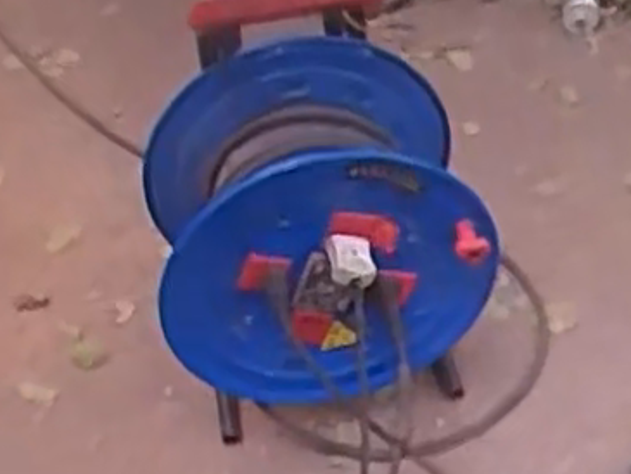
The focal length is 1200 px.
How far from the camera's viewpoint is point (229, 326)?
3.639ft

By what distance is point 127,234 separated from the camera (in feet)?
4.653

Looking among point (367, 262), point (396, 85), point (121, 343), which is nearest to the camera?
point (367, 262)

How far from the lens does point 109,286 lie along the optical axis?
4.580 ft

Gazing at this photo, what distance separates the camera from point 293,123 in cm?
112.7

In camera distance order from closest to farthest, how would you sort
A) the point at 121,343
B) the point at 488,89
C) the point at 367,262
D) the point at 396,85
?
the point at 367,262, the point at 396,85, the point at 121,343, the point at 488,89

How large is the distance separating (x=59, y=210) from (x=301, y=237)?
0.599 m

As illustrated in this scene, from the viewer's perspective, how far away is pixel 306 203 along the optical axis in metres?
1.011

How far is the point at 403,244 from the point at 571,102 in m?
0.602

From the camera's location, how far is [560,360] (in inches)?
49.55

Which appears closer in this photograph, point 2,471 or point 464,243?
point 464,243

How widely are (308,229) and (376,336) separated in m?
0.151

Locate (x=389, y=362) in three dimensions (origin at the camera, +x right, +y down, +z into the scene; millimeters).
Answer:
(72, 122, 1166)

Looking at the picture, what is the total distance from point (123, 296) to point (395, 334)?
404 millimetres

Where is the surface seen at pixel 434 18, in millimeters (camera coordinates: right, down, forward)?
(173, -318, 1766)

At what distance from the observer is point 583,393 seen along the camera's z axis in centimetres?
121.8

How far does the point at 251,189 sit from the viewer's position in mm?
995

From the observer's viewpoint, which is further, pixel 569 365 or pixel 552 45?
pixel 552 45

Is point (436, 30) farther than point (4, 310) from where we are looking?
Yes

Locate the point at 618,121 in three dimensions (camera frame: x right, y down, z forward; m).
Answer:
(0.378, -0.144, 1.523)

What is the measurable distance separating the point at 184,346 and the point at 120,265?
27.6 cm

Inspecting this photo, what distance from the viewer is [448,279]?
1086mm

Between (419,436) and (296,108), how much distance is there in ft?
1.128
